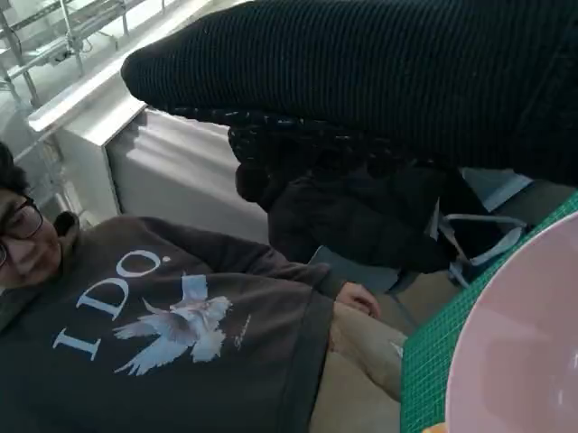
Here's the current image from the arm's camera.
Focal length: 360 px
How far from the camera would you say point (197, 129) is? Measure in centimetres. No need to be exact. 333 centimetres.
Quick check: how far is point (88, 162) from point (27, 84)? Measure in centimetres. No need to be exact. 75 centimetres.
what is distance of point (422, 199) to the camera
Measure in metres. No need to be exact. 1.24 metres.
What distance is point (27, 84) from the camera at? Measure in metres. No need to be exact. 2.57 metres.
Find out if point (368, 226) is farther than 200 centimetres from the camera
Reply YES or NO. NO.
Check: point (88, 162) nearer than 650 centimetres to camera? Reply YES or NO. YES.
